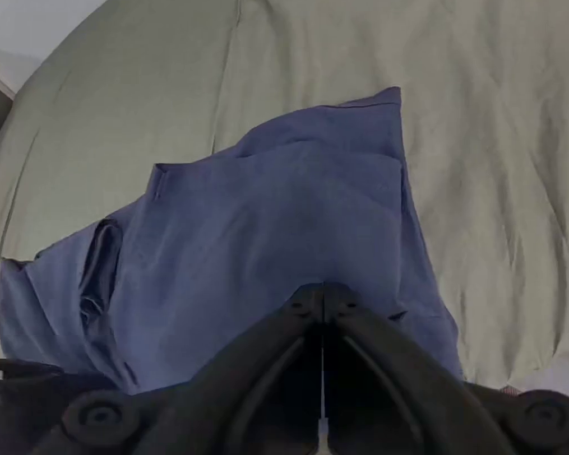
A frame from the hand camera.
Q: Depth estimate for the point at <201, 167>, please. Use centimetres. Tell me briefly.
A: The scene depth at the point at <201, 167> is 23.1cm.
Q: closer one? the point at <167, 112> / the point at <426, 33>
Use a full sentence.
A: Of the point at <167, 112> and the point at <426, 33>, nearest the camera position is the point at <426, 33>.
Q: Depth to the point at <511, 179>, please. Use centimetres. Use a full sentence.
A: In this image, the depth of the point at <511, 179> is roughly 14.7cm.
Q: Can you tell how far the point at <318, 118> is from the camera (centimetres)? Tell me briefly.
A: The scene depth at the point at <318, 118> is 20.2cm.
